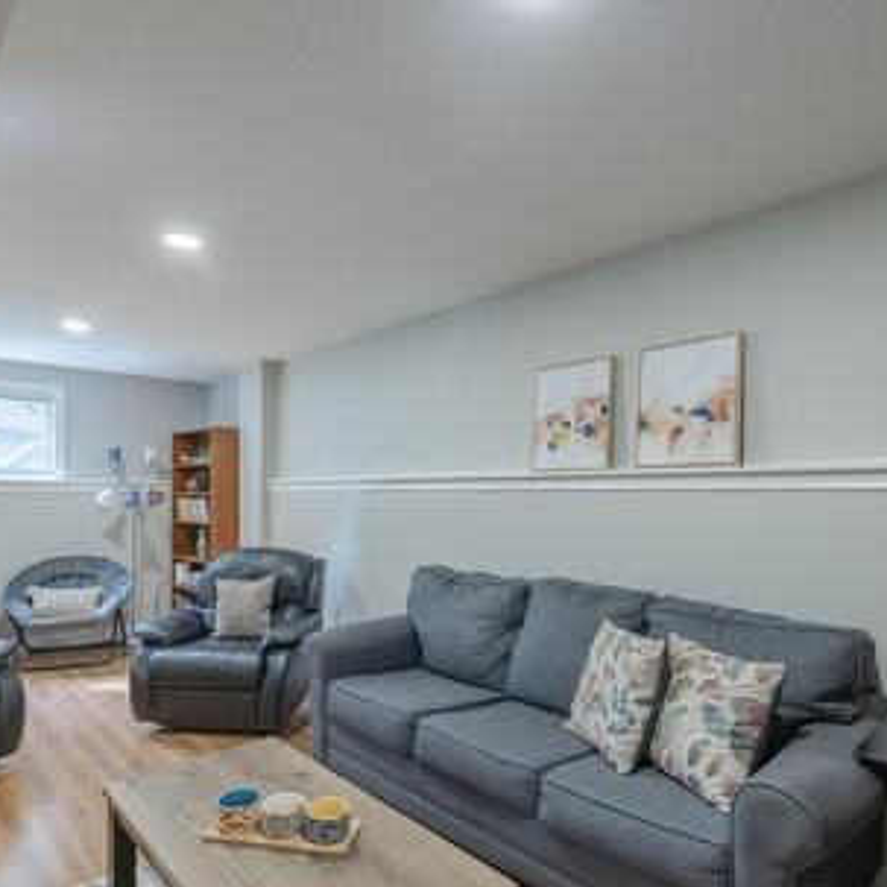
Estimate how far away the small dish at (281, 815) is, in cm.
164.4
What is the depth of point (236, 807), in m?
1.735
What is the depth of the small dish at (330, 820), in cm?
162.9
